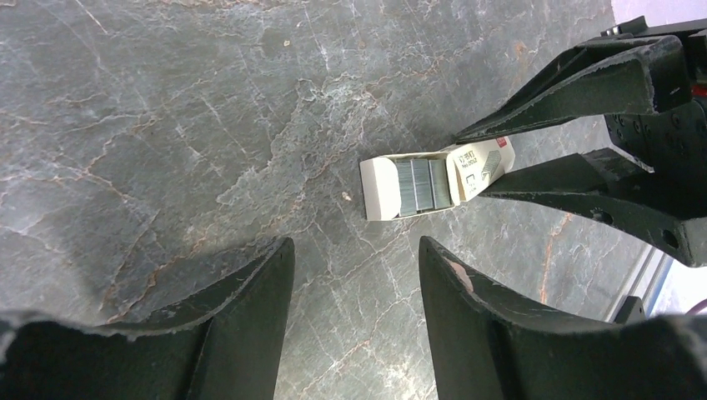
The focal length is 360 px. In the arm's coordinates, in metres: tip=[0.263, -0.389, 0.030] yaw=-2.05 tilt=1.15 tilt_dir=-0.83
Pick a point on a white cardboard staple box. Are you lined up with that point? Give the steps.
White cardboard staple box: at (477, 162)
Where the gripper would land if lowered straight down: (328, 247)
Error right in the picture ≈ 0.089 m
Error up in the picture ≈ 0.048 m
Picture right, in the arm's axes = (cos(yaw), sin(yaw)) = (cos(-2.05), sin(-2.05)) = (-0.461, -0.887)
Picture up, in the arm's axes = (-sin(yaw), cos(yaw)) = (0.887, -0.461)
Move = error right × picture right + error up × picture up = 0.089 × (-0.461, -0.887) + 0.048 × (0.887, -0.461) = (0.002, -0.101) m
Goal = tip + move = (0.263, -0.389) + (0.002, -0.101) = (0.265, -0.490) m
Length of the move = √(0.002² + (-0.101)²) = 0.101 m
Lined up (within 0.02 m)? 0.101 ≥ 0.02, so no
